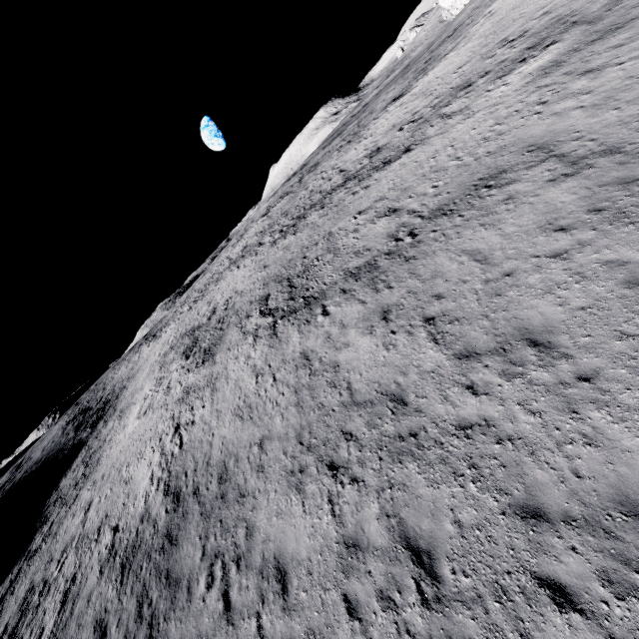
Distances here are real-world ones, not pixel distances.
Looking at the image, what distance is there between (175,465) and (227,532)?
722 cm

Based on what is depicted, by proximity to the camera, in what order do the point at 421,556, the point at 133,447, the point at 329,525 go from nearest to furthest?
1. the point at 421,556
2. the point at 329,525
3. the point at 133,447

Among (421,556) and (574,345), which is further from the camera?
(574,345)

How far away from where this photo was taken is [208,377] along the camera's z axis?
22.1 m

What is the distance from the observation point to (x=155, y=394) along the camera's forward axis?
3067 centimetres

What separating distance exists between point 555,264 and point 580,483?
5.99 meters

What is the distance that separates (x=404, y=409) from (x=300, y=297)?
12.0 metres

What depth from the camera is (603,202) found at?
30.8ft

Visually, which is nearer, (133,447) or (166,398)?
(133,447)

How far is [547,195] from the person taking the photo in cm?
1105

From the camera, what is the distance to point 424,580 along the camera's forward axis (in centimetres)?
657

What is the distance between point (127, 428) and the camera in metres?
30.5

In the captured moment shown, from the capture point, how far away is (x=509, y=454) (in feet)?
23.0

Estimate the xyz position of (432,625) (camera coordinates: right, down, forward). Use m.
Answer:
(2.15, 5.80, 6.05)

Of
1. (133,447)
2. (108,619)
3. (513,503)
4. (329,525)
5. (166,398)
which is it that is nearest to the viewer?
(513,503)

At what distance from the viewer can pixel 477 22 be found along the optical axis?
31.2 metres

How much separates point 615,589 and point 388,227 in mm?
15820

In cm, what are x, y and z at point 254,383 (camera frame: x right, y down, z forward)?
(-343, 338, 1677)

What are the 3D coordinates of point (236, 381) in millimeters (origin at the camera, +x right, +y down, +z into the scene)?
(-4819, 3607, 18469)

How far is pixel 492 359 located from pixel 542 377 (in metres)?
1.28

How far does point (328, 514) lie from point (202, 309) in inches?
1537

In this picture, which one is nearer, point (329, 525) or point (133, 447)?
point (329, 525)

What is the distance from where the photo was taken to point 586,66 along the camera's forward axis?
45.8 ft
